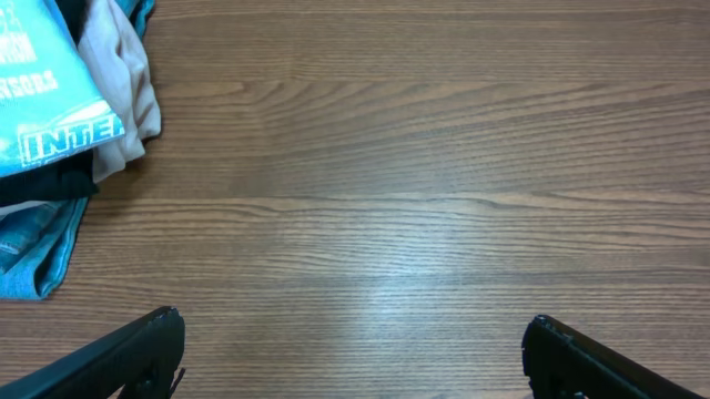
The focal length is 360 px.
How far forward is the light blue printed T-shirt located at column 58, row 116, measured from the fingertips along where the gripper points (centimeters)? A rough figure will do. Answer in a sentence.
Along the tool axis, the light blue printed T-shirt located at column 58, row 116 sits beyond the tool tip by 13 cm.

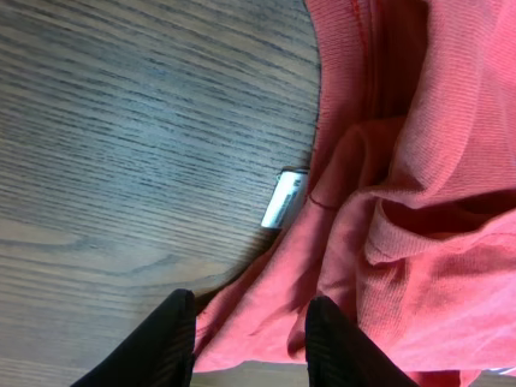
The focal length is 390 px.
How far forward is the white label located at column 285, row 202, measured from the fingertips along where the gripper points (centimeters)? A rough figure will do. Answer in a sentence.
Along the tool axis, the white label located at column 285, row 202 sits beyond the tool tip by 7 cm.

